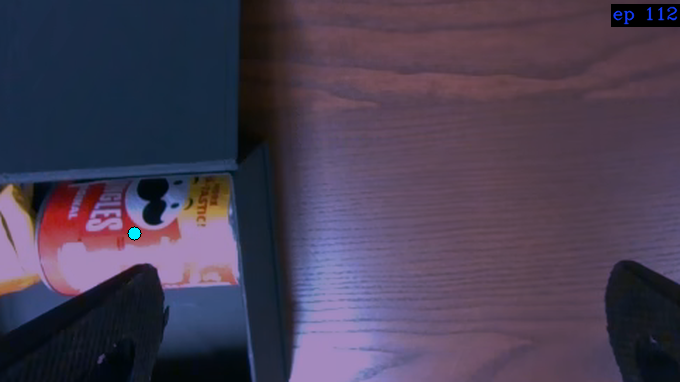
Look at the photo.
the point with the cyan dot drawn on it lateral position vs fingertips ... Left 123 mm.
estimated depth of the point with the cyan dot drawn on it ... 228 mm.
